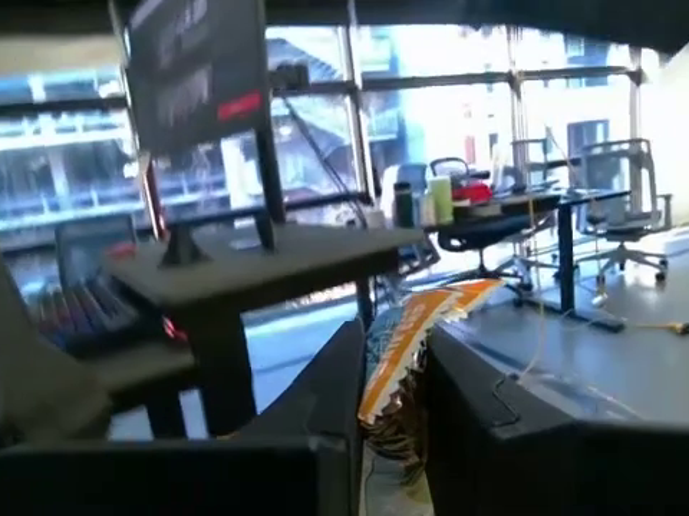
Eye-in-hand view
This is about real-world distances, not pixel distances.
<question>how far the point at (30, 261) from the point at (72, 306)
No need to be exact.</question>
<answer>Close to 2.16 meters.</answer>
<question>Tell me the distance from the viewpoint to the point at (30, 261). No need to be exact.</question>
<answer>2.50 meters, roughly.</answer>
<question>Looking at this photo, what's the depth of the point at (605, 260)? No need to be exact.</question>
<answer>Approximately 3.33 meters.</answer>
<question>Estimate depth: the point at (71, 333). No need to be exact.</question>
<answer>Roughly 0.63 meters from the viewpoint.</answer>
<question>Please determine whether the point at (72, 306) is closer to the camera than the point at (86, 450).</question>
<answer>no</answer>
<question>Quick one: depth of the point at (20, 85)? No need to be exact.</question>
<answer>About 2.33 meters from the camera.</answer>
